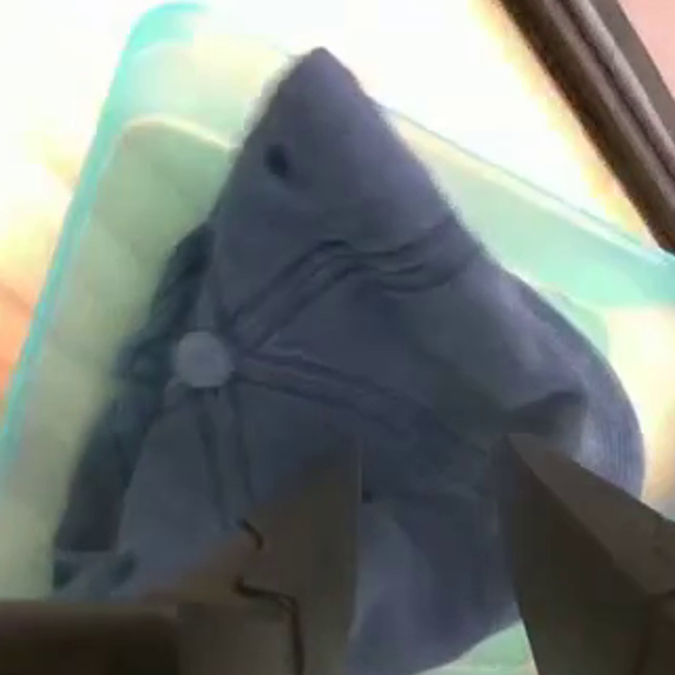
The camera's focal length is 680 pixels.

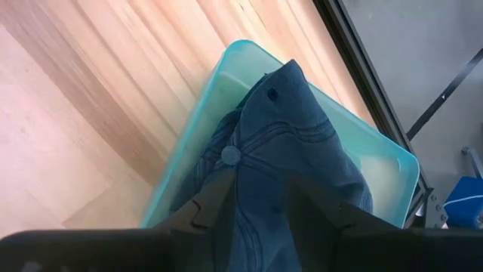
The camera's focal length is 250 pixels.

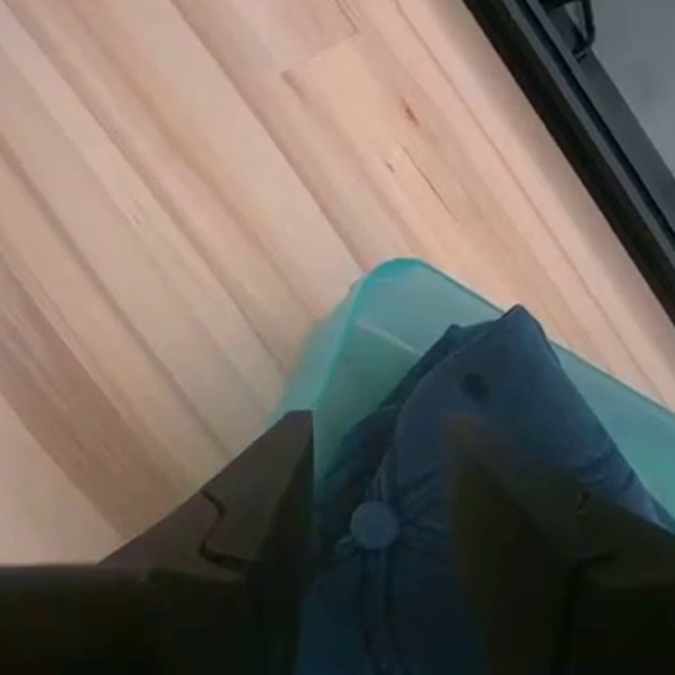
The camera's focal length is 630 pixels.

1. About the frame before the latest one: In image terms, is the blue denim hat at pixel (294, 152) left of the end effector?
no
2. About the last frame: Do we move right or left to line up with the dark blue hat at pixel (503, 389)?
In the photo, the dark blue hat at pixel (503, 389) is found to the right of the gripper.
